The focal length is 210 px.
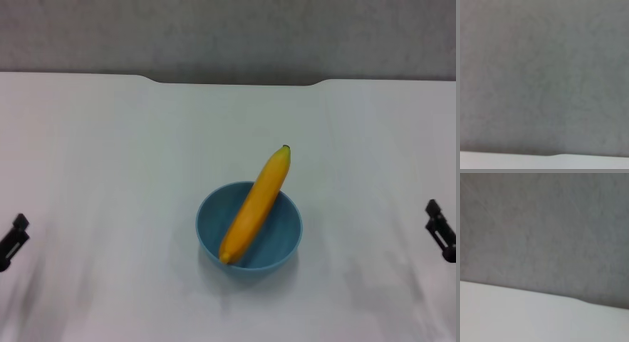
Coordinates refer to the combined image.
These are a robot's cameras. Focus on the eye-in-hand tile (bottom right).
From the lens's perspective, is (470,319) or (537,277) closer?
(470,319)

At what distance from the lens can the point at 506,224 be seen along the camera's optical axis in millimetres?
576

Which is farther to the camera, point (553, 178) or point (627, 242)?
point (627, 242)

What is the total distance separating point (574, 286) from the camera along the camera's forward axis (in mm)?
624

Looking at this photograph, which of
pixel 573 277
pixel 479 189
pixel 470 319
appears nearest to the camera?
pixel 470 319

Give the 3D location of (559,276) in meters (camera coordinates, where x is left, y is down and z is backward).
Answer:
(-0.042, 0.053, -0.613)

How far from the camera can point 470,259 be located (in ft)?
1.909

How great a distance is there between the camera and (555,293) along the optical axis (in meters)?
0.621

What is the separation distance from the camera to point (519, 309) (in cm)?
47.9

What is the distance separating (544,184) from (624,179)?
219 millimetres

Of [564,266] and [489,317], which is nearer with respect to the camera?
[489,317]

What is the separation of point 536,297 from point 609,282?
0.738 ft

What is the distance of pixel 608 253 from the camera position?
62.1 centimetres

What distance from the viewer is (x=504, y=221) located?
0.575m

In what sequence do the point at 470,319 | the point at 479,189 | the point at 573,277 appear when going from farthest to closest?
the point at 573,277 > the point at 479,189 > the point at 470,319

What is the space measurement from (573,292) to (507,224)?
0.269 meters

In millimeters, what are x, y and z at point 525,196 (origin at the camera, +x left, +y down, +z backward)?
(49, -163, -570)

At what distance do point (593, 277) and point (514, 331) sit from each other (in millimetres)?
316

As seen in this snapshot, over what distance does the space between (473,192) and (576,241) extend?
0.301m

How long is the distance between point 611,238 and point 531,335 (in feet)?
1.212

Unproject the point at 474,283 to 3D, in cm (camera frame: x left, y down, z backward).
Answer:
(18.9, 7.0, -58.8)

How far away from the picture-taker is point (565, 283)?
618 mm

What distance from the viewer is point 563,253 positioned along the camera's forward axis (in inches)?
23.80
